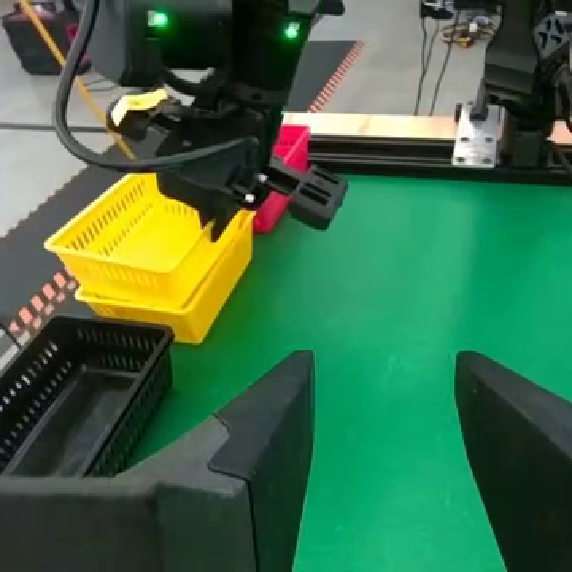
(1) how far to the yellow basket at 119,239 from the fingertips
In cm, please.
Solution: roughly 44.8 centimetres
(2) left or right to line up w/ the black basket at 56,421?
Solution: left
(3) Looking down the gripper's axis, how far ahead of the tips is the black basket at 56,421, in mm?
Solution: roughly 247 millimetres
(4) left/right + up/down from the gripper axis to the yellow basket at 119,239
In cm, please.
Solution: left by 22.2 centimetres, down by 6.6 centimetres
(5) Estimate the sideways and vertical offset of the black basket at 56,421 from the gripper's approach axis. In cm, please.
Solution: left by 23.4 centimetres, down by 18.0 centimetres
